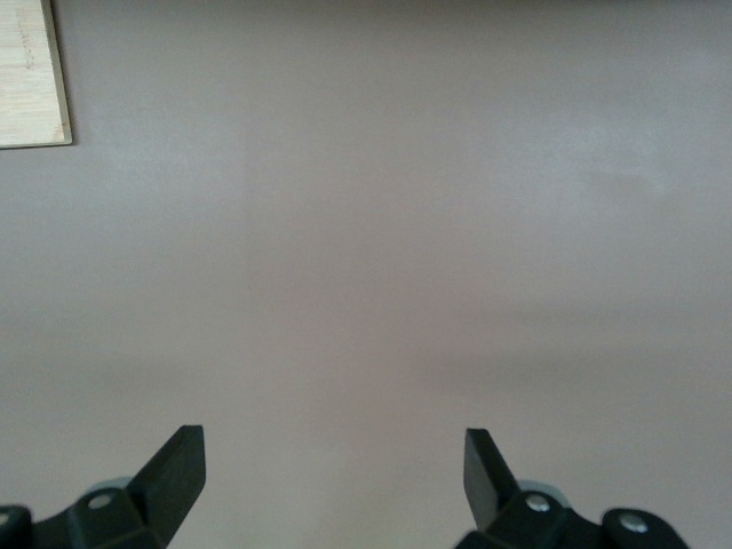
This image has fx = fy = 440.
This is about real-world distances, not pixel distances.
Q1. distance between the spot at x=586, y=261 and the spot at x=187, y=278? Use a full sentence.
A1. The distance of the spot at x=586, y=261 from the spot at x=187, y=278 is about 55.3 cm.

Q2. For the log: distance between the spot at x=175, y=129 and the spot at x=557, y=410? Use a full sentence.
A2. The distance separating the spot at x=175, y=129 and the spot at x=557, y=410 is roughly 66.1 cm.

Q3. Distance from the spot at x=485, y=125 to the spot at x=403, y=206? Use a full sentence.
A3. The spot at x=485, y=125 lies at a distance from the spot at x=403, y=206 of about 15.2 cm.

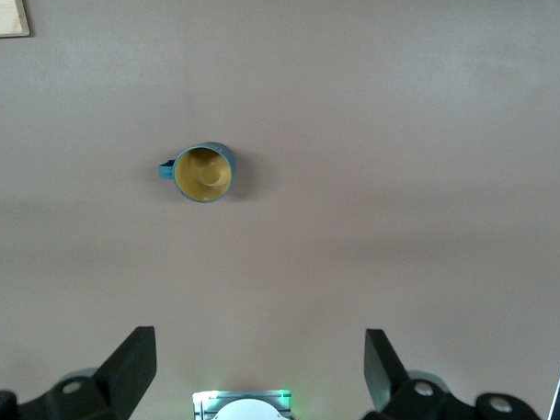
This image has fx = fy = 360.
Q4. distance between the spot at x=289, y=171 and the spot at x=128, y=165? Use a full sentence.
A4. The distance of the spot at x=289, y=171 from the spot at x=128, y=165 is about 26.5 cm.

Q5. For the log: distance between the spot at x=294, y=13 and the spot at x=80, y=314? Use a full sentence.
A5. The distance separating the spot at x=294, y=13 and the spot at x=80, y=314 is roughly 63.9 cm.

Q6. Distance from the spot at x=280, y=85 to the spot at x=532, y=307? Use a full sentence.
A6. The spot at x=280, y=85 lies at a distance from the spot at x=532, y=307 of about 64.7 cm.

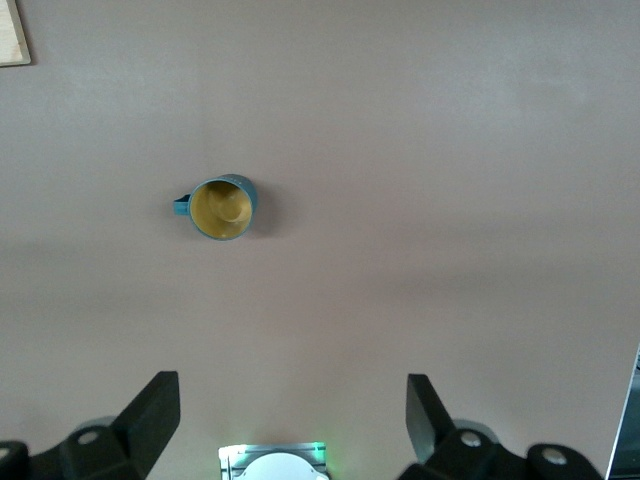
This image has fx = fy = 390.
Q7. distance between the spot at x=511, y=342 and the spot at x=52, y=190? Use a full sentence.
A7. The distance of the spot at x=511, y=342 from the spot at x=52, y=190 is about 78.9 cm.

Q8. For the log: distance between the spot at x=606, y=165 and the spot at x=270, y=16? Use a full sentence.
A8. The distance separating the spot at x=606, y=165 and the spot at x=270, y=16 is roughly 55.9 cm.

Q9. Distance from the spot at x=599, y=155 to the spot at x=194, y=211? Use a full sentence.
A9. The spot at x=599, y=155 lies at a distance from the spot at x=194, y=211 of about 61.8 cm.

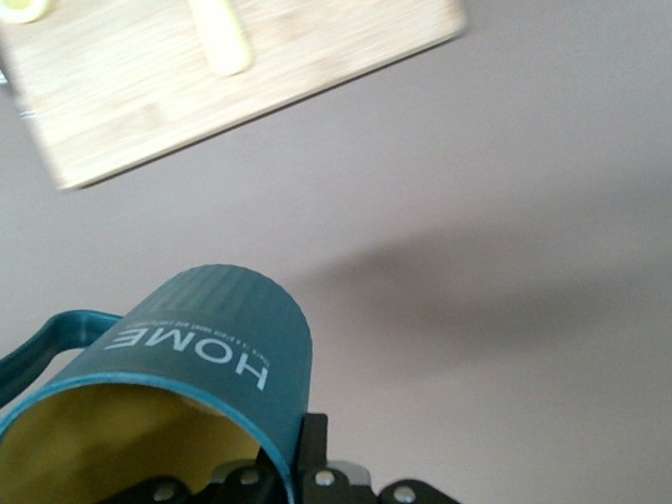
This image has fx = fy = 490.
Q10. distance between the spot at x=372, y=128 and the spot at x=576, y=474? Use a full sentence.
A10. The distance of the spot at x=372, y=128 from the spot at x=576, y=474 is about 33.2 cm.

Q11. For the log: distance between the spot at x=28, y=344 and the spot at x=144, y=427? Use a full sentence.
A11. The distance separating the spot at x=28, y=344 and the spot at x=144, y=427 is roughly 5.5 cm.

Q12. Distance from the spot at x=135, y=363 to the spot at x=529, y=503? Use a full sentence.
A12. The spot at x=135, y=363 lies at a distance from the spot at x=529, y=503 of about 40.9 cm.

